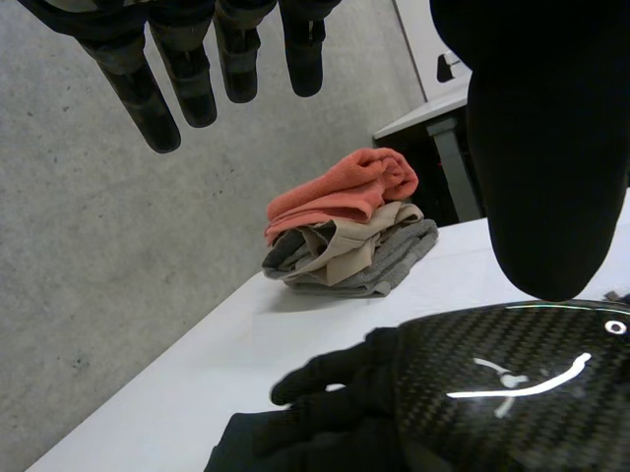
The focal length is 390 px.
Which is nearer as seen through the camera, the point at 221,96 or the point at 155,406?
the point at 155,406

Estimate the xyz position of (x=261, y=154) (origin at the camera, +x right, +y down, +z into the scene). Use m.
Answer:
(-0.147, -0.228, 1.039)

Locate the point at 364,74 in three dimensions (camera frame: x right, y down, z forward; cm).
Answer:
(22.2, -75.5, 175.9)

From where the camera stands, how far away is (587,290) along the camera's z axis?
0.378 m

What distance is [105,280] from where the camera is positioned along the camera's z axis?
63.9 cm

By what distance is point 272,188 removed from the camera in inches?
41.39

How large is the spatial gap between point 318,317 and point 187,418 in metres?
0.213

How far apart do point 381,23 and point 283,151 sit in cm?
142.7

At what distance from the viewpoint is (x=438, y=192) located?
188.7 centimetres

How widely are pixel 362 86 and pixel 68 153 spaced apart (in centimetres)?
136.7

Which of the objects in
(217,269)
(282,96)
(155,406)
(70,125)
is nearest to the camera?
(155,406)

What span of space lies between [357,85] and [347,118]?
0.793ft

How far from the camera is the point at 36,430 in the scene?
523 millimetres

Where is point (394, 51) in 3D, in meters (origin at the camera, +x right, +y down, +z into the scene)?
(0.451, -1.084, 2.215)

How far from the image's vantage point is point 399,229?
0.597 metres

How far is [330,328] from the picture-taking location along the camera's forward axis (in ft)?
1.690

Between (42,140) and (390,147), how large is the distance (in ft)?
4.720

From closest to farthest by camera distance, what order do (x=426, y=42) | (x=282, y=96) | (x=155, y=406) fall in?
1. (x=155, y=406)
2. (x=282, y=96)
3. (x=426, y=42)

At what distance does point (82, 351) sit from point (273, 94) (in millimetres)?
851

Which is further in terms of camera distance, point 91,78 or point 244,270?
point 244,270

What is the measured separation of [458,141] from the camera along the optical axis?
156.1 cm

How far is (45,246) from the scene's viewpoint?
575 millimetres

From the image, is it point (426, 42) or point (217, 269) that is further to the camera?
point (426, 42)
